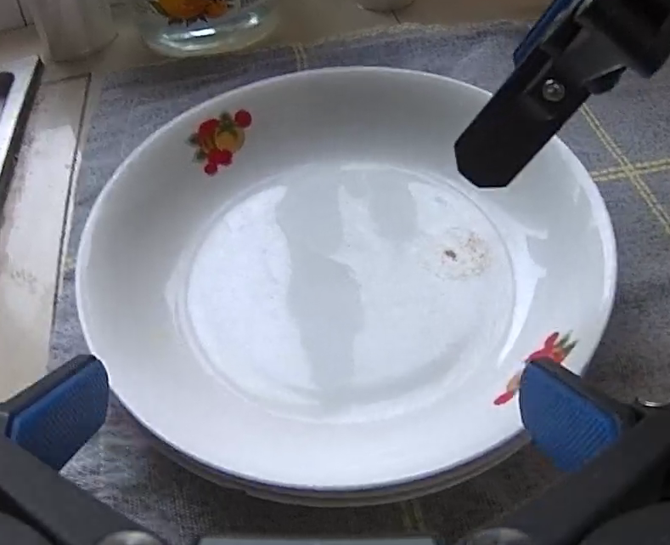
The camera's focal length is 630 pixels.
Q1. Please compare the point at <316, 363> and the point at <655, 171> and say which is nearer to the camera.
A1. The point at <316, 363> is closer to the camera.

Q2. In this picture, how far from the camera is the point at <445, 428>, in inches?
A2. That's 7.1 inches.

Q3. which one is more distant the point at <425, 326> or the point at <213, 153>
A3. That would be the point at <213, 153>.

